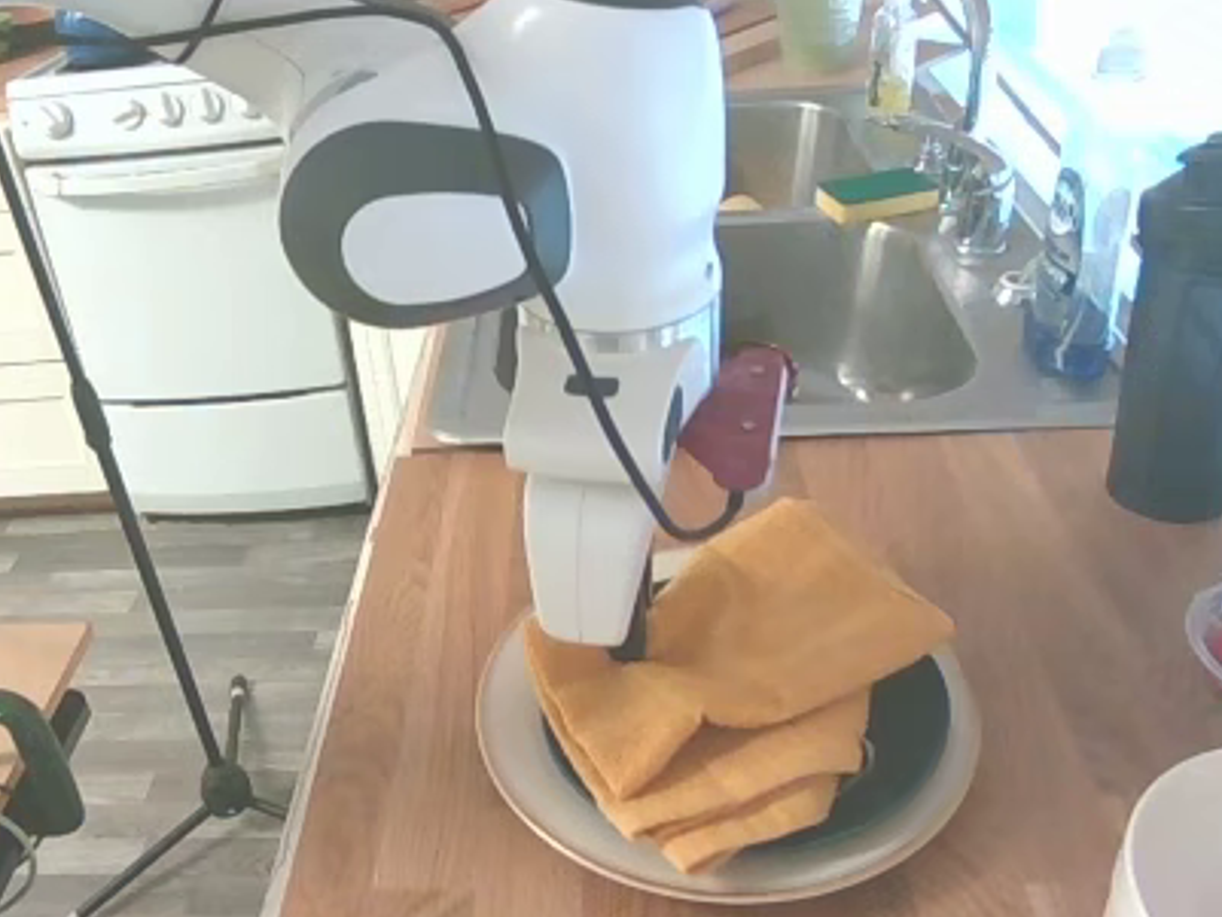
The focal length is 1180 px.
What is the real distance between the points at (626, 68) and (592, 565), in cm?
19.1
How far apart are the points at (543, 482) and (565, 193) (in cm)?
11.6
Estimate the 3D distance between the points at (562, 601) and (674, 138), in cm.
19.0
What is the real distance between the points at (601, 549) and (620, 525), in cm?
1.3
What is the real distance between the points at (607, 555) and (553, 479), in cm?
3.7
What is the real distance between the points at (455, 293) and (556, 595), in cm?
13.4
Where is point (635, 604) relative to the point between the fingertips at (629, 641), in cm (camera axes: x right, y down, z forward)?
-0.2, -2.5, -3.5
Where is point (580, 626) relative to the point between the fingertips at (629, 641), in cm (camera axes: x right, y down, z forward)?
-3.8, -3.0, -13.7
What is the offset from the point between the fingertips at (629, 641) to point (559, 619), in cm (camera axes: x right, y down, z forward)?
-4.7, -3.3, -13.5
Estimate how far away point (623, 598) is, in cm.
48.0
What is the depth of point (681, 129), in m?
0.43
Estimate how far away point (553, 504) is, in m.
0.47
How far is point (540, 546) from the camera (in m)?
0.48
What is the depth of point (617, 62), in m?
0.41
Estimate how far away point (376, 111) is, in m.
0.43
